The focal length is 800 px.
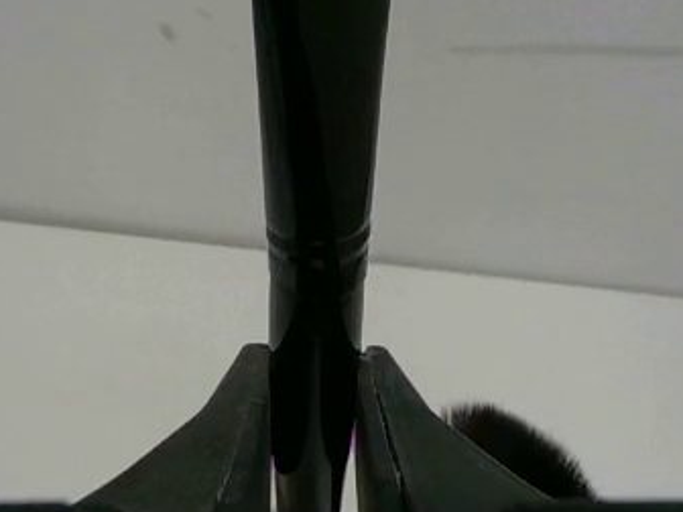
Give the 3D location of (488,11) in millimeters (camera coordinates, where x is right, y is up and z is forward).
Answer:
(62, 104, 338)

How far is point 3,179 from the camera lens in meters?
0.46

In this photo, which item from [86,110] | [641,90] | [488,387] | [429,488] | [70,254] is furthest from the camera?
[70,254]

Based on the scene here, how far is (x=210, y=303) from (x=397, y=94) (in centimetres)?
14.8

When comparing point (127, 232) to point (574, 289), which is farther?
point (127, 232)

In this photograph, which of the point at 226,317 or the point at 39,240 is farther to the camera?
the point at 39,240

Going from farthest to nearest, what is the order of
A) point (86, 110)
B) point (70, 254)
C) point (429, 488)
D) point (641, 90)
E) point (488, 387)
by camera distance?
1. point (70, 254)
2. point (86, 110)
3. point (488, 387)
4. point (641, 90)
5. point (429, 488)

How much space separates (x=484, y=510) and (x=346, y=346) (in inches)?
1.80

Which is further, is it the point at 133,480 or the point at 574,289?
the point at 574,289

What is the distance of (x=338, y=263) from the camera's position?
0.11 metres

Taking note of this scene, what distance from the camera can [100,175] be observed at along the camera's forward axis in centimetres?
44.6

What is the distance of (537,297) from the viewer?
429mm

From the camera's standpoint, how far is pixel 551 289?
1.424 ft

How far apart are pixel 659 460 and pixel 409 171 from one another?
178 millimetres

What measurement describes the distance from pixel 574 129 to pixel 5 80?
0.29m

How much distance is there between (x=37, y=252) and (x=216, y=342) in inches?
4.98

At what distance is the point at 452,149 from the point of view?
39.1 cm

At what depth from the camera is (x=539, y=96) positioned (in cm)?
36.3

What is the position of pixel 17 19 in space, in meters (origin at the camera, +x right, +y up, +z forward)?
(-0.157, 0.115, 0.383)

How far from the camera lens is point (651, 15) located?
1.074 ft

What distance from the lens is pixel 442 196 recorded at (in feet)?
1.35

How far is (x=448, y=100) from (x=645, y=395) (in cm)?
16.9

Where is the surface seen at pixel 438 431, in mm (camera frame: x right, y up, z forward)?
(12, -22, 103)
